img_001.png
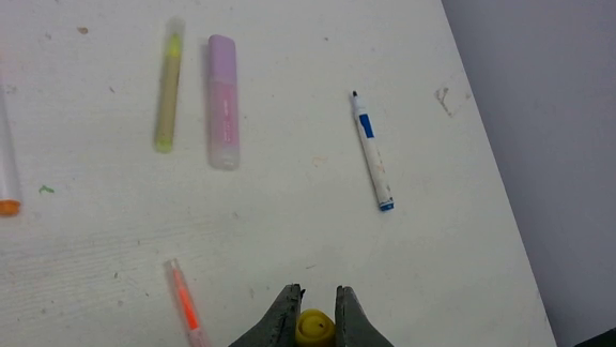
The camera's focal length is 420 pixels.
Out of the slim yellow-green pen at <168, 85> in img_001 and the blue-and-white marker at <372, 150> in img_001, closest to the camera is the slim yellow-green pen.
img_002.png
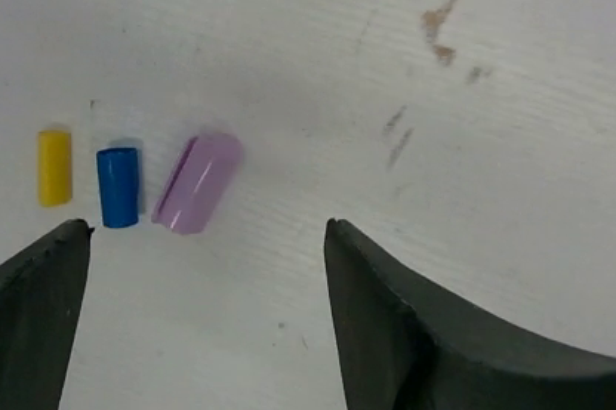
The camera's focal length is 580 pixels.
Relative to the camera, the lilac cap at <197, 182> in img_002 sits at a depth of nine inches.
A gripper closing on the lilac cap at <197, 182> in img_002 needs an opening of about one inch.
